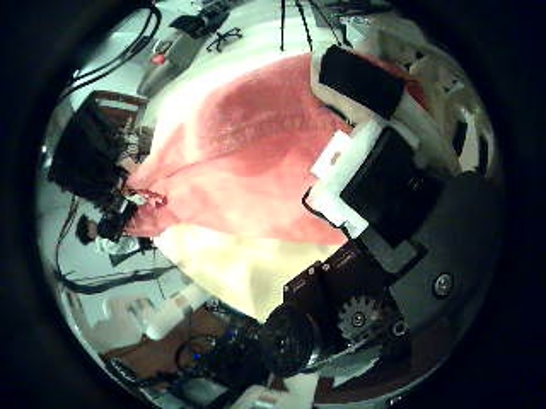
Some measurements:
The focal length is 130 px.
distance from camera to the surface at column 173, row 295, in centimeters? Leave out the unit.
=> 32.2
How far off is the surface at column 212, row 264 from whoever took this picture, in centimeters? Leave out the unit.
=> 34.4
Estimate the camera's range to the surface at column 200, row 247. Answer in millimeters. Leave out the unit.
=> 355
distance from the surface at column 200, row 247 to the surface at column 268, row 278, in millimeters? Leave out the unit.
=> 229
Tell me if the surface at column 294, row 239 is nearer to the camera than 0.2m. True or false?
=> False
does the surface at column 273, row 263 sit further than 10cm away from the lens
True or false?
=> True
